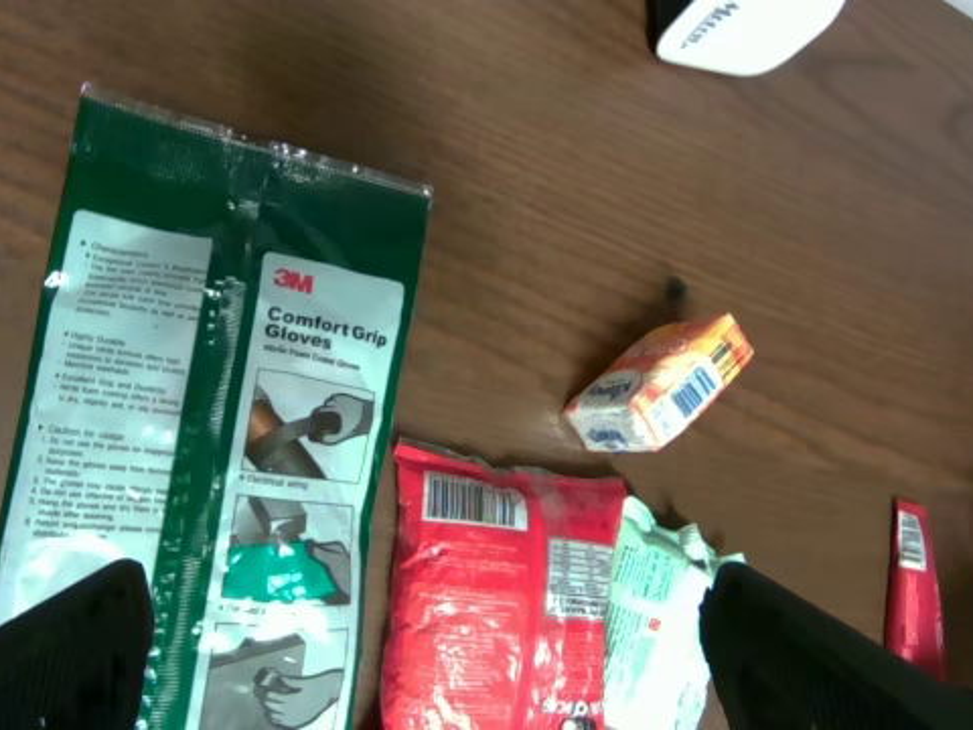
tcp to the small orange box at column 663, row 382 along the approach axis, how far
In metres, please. 0.176 metres
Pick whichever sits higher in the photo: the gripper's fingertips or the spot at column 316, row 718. the gripper's fingertips
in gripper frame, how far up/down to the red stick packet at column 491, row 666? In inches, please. 5.8 inches down
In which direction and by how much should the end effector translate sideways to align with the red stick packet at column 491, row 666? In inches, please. 1.1 inches to the right
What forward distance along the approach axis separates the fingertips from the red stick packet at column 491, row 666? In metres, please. 0.110 metres
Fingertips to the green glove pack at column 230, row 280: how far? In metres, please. 0.187 metres
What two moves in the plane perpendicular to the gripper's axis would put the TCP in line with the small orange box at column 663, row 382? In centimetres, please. 10.2 centimetres to the right and 5.6 centimetres down
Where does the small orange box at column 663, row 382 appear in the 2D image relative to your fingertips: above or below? above
